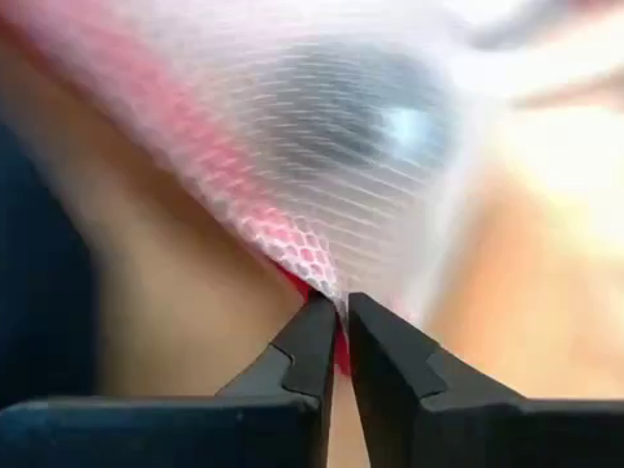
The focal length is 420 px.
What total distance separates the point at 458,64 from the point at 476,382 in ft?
0.49

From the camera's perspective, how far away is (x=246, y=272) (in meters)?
0.12

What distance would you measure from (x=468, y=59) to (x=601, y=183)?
0.297ft

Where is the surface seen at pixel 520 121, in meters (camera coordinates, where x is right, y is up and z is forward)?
(0.091, 0.049, 0.185)

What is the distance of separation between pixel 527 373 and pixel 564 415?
14.2cm

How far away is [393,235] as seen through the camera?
14.2cm

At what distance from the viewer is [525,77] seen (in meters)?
0.19

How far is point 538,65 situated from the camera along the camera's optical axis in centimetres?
19.7

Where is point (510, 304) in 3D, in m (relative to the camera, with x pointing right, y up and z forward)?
(0.075, -0.027, 0.161)

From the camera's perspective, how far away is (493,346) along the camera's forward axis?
0.15 m

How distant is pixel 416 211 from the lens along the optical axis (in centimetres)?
14.9

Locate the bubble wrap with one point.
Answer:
(323,276)

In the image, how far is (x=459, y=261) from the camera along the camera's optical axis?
0.15m

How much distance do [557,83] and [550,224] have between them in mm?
71

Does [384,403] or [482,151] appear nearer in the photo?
[384,403]

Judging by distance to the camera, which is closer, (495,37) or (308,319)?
(308,319)

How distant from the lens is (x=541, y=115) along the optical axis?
0.633ft
